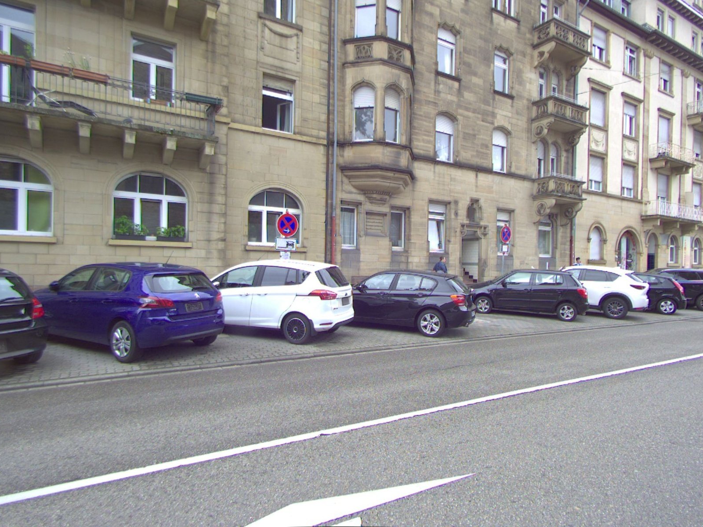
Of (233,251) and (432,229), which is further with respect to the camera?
(432,229)

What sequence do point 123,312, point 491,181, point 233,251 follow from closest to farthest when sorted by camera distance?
point 123,312 < point 233,251 < point 491,181

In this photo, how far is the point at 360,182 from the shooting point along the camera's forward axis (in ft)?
52.2

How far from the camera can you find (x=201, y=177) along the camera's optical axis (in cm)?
1278

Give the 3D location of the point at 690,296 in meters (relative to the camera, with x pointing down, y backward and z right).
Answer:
(1.34, -18.55, 14.34)

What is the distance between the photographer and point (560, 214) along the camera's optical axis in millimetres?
22797

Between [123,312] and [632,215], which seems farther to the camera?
[632,215]

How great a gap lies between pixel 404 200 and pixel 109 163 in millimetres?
10423

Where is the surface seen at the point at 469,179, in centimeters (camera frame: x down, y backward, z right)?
(-360, -1940, 526)

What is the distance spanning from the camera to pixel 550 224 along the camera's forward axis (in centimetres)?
2289

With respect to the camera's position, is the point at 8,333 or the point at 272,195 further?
the point at 272,195

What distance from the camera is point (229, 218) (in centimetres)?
1367

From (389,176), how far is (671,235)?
25.0m

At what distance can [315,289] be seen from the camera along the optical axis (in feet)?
27.1

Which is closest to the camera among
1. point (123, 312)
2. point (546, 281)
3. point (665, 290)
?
point (123, 312)

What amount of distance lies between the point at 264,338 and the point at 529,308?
33.6ft

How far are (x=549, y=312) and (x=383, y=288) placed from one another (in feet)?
23.3

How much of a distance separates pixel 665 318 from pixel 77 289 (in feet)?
55.5

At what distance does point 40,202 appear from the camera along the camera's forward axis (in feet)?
36.6

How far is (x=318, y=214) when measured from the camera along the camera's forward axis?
1539cm

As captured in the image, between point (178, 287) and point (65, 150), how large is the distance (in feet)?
22.7

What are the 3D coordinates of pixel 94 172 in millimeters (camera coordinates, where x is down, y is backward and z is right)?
(-2300, -11320, -6770)

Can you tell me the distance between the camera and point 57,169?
1091cm
